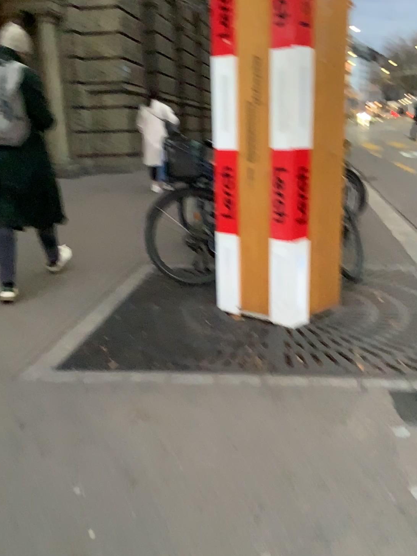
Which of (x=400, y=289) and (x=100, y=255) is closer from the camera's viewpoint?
(x=400, y=289)

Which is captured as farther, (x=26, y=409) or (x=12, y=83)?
(x=12, y=83)

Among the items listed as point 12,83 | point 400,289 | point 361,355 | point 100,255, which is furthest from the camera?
point 100,255

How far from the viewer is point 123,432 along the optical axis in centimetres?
233

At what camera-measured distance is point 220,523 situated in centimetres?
177

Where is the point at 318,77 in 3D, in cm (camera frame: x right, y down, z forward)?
(58, -105, 320)

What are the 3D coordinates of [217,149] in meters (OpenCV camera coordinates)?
(0.06, -0.76, 3.61)

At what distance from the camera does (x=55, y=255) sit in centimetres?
455

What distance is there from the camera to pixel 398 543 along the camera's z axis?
165 cm

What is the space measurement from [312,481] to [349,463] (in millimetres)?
173

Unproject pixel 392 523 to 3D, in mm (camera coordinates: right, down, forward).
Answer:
(535, 716, 1734)

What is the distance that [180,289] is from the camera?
14.2 feet

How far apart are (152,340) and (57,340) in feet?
1.71

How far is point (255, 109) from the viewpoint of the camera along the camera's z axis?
11.1 feet

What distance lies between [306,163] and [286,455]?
170 centimetres

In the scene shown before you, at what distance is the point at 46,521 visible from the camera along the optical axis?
5.95ft

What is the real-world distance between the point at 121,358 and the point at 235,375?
24.9 inches

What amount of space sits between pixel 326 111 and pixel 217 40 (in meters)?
0.75

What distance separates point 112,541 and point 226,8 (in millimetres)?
2790

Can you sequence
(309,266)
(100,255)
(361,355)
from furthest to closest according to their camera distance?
(100,255)
(309,266)
(361,355)

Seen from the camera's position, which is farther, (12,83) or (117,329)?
(12,83)

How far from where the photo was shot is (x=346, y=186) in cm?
470

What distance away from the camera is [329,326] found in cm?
348
